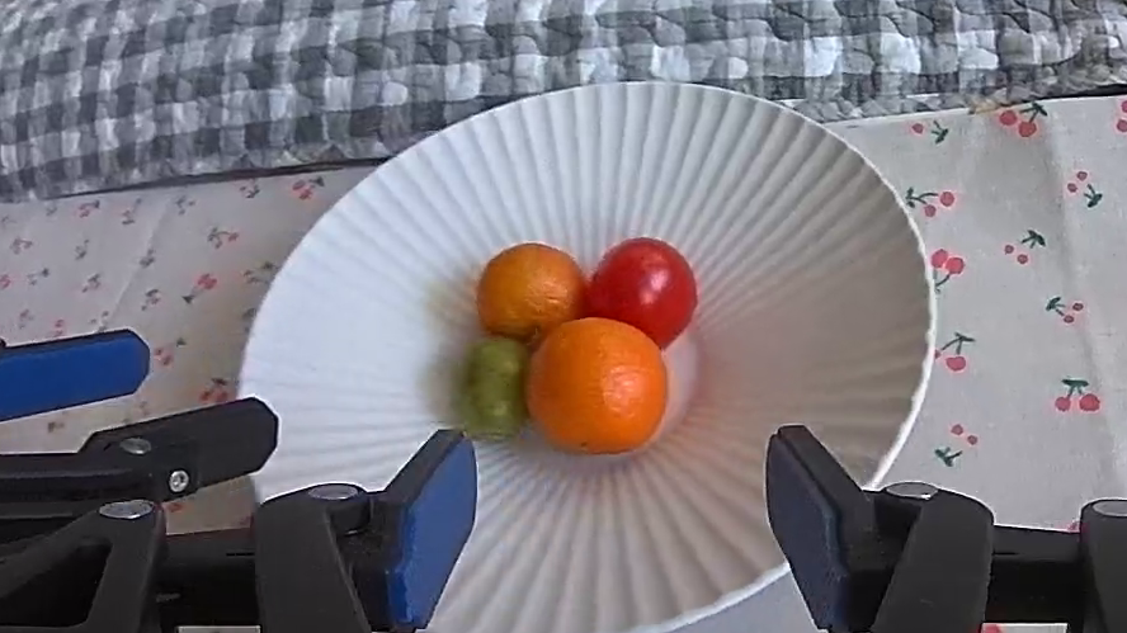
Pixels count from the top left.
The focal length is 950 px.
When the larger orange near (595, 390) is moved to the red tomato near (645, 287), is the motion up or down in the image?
up
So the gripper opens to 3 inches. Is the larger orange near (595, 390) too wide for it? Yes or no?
No.
